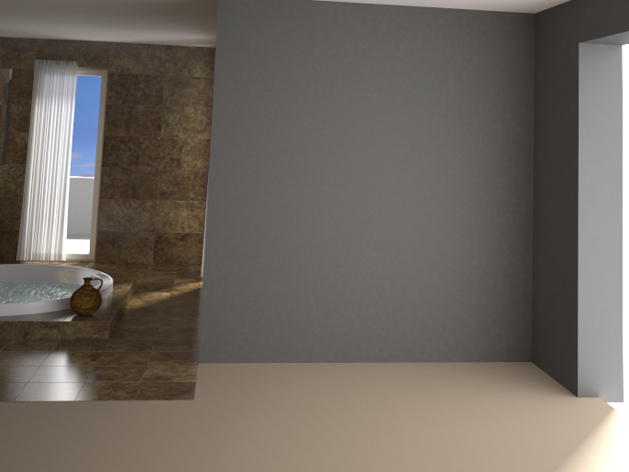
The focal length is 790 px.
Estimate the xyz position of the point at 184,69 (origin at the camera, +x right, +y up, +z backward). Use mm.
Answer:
(-1519, 1911, -9109)

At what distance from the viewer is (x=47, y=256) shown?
9.18m

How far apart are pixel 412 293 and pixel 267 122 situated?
157 centimetres

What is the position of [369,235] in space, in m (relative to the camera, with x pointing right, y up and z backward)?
(0.39, 0.01, -5.70)

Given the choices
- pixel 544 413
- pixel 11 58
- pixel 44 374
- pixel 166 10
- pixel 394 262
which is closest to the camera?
pixel 544 413

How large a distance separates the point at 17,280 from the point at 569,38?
5461mm

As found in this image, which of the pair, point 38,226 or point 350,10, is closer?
point 350,10

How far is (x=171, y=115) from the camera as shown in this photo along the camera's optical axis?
9174 mm

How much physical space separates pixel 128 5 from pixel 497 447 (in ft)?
13.4

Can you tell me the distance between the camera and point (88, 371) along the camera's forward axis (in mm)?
5435

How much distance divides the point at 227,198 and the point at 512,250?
206 centimetres

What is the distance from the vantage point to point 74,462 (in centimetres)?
409

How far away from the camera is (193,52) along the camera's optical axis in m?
9.10

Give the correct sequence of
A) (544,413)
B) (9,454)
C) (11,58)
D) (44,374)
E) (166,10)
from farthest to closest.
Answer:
1. (11,58)
2. (166,10)
3. (44,374)
4. (544,413)
5. (9,454)

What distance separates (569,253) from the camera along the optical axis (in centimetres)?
523

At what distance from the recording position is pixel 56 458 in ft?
13.5

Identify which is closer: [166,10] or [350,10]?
[350,10]

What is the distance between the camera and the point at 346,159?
18.4 feet

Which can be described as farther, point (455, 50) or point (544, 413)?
point (455, 50)

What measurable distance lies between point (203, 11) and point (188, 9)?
13 centimetres

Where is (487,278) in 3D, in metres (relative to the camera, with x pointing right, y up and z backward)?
(1.23, -0.29, -5.84)

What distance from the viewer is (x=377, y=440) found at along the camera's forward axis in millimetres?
4451

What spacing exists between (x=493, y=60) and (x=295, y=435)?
9.50 ft
